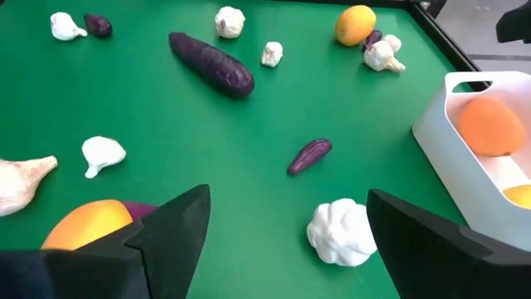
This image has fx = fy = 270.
**Question:** Would a gripper entering from the right border of the photo reach the white garlic bulb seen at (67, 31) sooner than one entering from the left border?
**Answer:** No.

**Question:** Listing the yellow fruit seen at (357, 22) and the white garlic bulb by position from left to right, someone accidentally reversed the order. Which ended up first, the white garlic bulb or the yellow fruit seen at (357, 22)?
**Answer:** The yellow fruit.

**Question:** Moving a pointer rightward across the image, is the yellow fruit seen at (357, 22) reached after the orange-yellow fruit seen at (102, 216)?
**Answer:** Yes.

